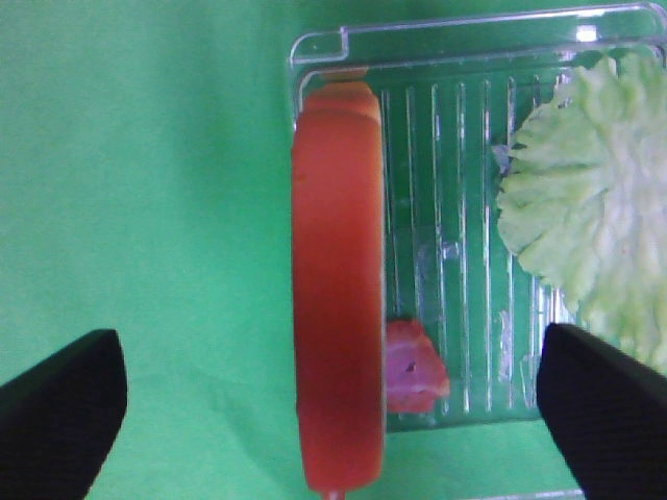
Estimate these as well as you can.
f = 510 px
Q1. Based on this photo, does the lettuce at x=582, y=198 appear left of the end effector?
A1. No.

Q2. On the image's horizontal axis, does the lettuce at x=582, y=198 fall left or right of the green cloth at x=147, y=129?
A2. Right.

